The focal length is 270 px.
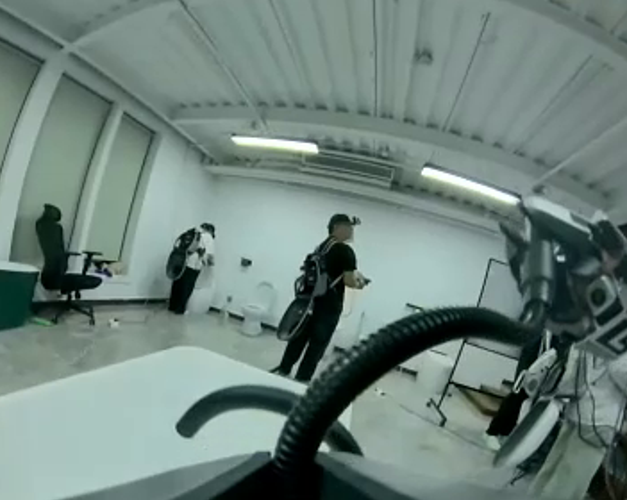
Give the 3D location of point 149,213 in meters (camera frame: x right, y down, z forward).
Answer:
(-2.277, -0.611, 3.498)

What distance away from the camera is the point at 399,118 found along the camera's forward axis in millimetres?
2738

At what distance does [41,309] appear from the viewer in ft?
6.368

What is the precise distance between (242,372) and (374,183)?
3.434 meters

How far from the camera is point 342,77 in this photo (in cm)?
239.6

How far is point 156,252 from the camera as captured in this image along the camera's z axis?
3729mm

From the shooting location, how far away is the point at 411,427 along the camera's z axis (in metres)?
1.870

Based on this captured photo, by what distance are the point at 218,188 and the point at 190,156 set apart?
76.5 centimetres

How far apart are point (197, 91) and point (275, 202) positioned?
2.008 metres

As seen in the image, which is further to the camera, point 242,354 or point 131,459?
point 242,354

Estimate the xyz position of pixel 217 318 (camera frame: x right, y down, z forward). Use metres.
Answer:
(-1.525, 1.044, 3.976)

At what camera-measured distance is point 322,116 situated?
294.4cm

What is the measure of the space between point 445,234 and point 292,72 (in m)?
3.009

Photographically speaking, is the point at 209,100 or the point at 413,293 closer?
the point at 209,100

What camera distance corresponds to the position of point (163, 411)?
0.743m

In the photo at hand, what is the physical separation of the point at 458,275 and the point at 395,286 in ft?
3.196

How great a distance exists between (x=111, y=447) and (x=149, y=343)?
1.897 metres

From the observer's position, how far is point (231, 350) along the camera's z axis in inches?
104.90

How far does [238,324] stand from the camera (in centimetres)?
397.8

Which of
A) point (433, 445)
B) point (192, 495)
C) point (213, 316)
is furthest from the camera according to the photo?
point (213, 316)

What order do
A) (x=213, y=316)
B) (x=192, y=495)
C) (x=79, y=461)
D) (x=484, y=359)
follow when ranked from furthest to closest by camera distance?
1. (x=213, y=316)
2. (x=484, y=359)
3. (x=79, y=461)
4. (x=192, y=495)

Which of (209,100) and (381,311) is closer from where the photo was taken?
(209,100)

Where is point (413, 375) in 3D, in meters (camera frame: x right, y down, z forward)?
(1.580, 1.859, 3.707)
